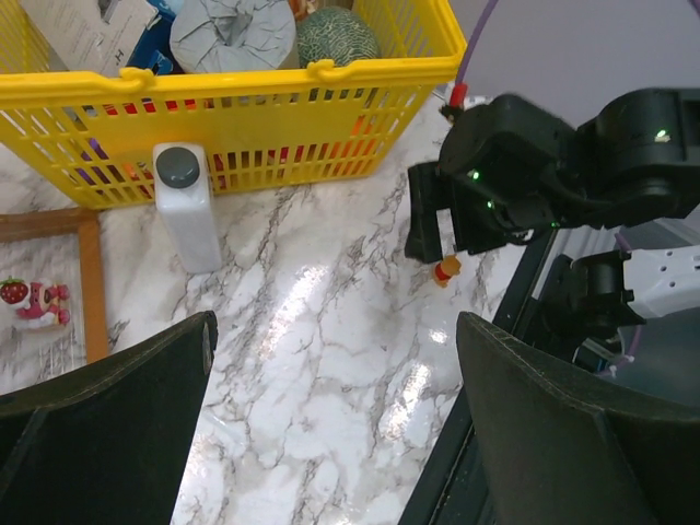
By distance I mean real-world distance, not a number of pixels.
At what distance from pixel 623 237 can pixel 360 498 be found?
55.4 cm

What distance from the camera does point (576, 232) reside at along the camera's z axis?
655mm

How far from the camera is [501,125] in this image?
28.5 cm

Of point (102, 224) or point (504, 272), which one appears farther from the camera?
point (504, 272)

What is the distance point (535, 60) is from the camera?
619mm

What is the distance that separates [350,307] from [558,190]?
0.300m

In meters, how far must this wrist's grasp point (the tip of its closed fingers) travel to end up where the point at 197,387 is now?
0.049

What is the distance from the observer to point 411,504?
477mm

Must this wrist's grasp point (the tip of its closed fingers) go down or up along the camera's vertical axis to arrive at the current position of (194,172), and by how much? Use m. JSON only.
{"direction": "up", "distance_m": 0.102}

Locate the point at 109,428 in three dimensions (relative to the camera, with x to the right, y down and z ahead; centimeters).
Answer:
(-4.9, 3.2, 8.6)

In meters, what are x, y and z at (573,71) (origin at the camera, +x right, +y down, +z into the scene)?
(0.314, -0.279, 0.604)

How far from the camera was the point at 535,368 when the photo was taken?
9.2cm

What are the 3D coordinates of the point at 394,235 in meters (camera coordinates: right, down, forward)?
(0.057, -0.044, 0.595)

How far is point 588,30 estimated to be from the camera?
1.822 ft

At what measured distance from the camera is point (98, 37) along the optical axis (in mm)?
409

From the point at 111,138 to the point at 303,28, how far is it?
0.798 ft

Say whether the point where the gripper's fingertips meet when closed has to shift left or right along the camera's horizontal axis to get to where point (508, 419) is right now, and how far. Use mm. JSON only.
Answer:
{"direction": "right", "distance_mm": 43}

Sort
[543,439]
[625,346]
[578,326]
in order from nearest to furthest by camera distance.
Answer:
1. [543,439]
2. [578,326]
3. [625,346]

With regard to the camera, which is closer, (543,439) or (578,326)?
(543,439)

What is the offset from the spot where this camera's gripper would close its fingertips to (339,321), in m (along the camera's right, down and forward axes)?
(-0.010, 0.048, 0.386)

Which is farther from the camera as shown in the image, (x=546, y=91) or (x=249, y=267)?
(x=546, y=91)

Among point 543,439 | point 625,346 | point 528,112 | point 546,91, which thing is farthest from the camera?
point 546,91

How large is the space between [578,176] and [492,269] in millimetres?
312

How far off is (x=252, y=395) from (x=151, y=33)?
0.378 meters

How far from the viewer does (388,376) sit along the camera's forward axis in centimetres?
52.3

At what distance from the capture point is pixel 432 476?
0.492m

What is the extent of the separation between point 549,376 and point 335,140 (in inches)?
17.59
